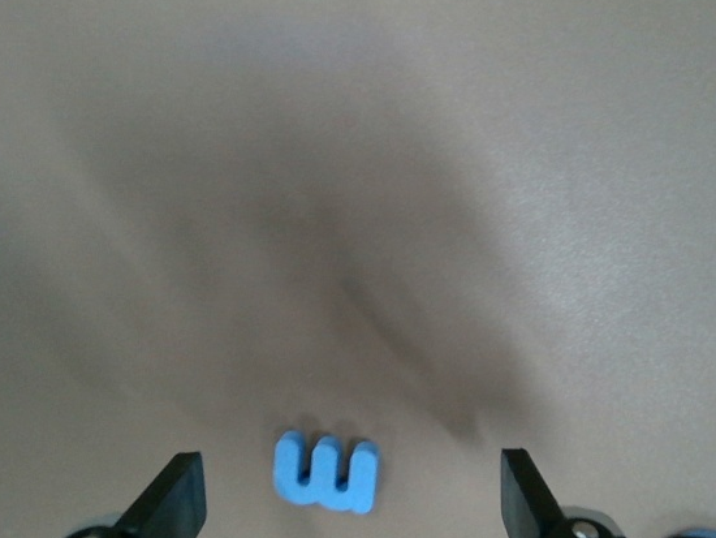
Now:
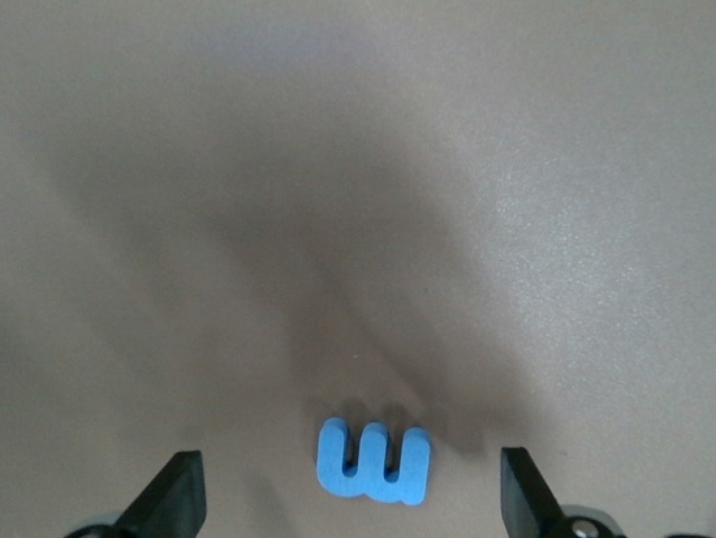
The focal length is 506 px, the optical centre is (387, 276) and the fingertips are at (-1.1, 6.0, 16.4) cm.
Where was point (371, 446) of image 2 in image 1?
[323, 458]
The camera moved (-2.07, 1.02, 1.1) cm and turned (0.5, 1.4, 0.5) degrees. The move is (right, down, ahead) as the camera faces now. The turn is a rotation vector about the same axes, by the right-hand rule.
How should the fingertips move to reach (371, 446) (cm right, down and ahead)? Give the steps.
Same point in image 1: (323, 458)
Lens distortion: small
With the camera's turn undone = (323, 458) rotated by (-0.5, -1.4, -0.5) degrees = (312, 464)
Disparity in x = 312 - 371 = -59 px
Pixels from centre = 312 - 387 = -75 px
Depth = (focal length · move right - pixels from centre · move ahead) / disparity = (506 · (-2.07) - (-75) · 1.1) / (-59) = (-1047.42 - (-82.5)) / (-59) = -964.92 / (-59) = 16.4 cm
Right of the camera = (x - centre x) · depth / focal length = (371 - 387) · 16.4 / 506 = -0.5 cm
Down from the camera = (y - centre y) · depth / focal length = (446 - 276) · 16.4 / 506 = 5.5 cm
Offset = (right, down, depth) - fingertips = (-0.5, 5.5, 16.4) - (-1.1, 6.0, 16.4) = (0.6, -0.5, 0.0) cm
Between the fingers? yes
